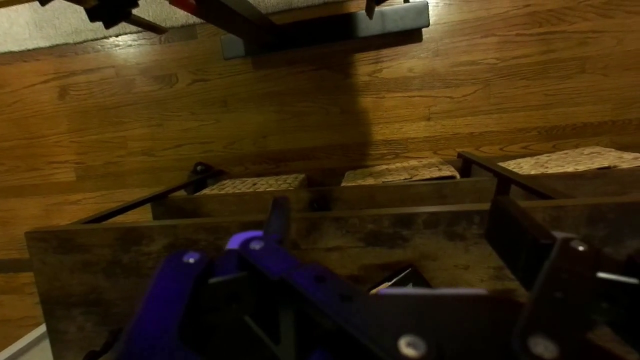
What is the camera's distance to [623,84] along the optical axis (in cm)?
116.7

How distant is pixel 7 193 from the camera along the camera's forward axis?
1.56 m

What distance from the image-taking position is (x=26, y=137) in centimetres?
149.6

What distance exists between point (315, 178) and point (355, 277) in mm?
805

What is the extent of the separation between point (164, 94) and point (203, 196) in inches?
24.22

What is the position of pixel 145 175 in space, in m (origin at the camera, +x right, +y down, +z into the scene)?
(-0.699, -0.022, 1.447)

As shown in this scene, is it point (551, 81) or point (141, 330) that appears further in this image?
point (551, 81)

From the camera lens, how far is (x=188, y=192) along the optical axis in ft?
3.89

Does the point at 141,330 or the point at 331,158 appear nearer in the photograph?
the point at 141,330

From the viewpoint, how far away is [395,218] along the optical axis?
54.5 cm

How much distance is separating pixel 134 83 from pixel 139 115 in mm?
117

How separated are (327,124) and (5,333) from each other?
1785mm

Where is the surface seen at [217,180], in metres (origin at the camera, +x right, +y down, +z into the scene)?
(-0.390, -0.003, 1.364)

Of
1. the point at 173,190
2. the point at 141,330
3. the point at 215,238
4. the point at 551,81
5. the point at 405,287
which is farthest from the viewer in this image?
the point at 551,81

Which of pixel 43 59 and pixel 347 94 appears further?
pixel 43 59

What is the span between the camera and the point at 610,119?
1.19 metres

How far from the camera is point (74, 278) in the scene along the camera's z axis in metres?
0.64

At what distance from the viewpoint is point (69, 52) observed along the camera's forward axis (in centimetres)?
139.8

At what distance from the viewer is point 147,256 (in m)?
0.61

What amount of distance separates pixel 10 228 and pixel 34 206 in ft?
0.56

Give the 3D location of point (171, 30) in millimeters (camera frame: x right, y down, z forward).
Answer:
(-542, -542, 1319)

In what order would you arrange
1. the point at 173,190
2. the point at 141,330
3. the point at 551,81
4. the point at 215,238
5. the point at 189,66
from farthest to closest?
the point at 189,66, the point at 551,81, the point at 173,190, the point at 215,238, the point at 141,330

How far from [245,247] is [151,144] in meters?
1.46
